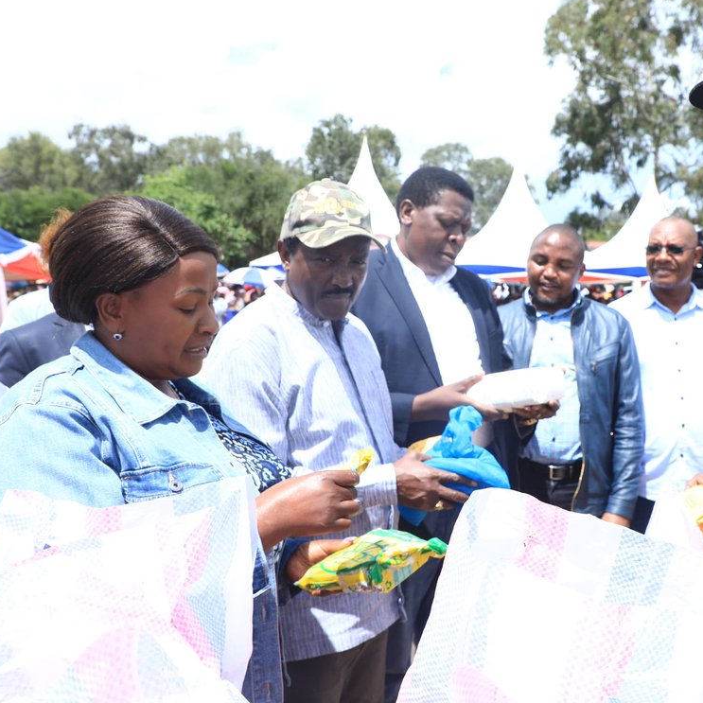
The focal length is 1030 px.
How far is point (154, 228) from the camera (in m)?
1.673
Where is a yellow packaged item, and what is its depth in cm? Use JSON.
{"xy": [371, 564], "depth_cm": 175.4}
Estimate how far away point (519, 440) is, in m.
3.132
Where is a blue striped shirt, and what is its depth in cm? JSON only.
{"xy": [308, 434], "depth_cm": 211.6}
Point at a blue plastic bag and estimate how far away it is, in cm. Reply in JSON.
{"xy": [462, 458], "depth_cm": 210.9}
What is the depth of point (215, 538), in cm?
126.1
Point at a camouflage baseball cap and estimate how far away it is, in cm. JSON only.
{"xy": [326, 215], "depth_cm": 230.1}
